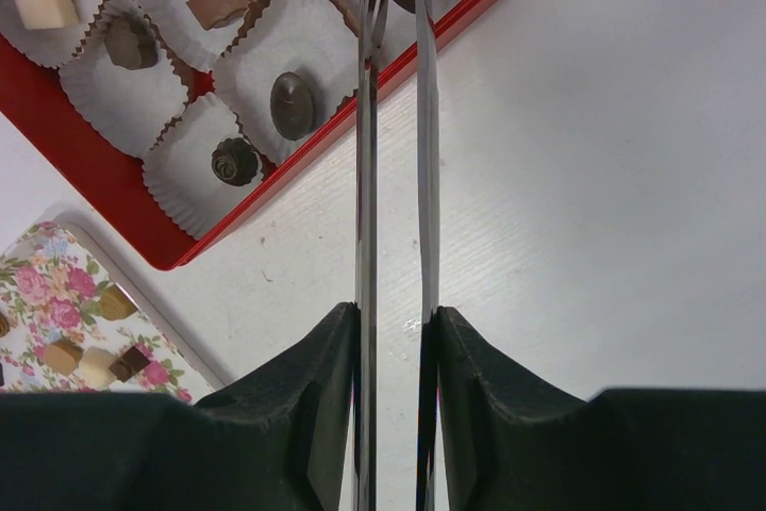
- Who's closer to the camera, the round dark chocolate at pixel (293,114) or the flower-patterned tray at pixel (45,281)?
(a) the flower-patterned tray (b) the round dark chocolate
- (b)
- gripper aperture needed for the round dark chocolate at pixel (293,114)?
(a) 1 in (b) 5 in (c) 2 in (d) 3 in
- (a)
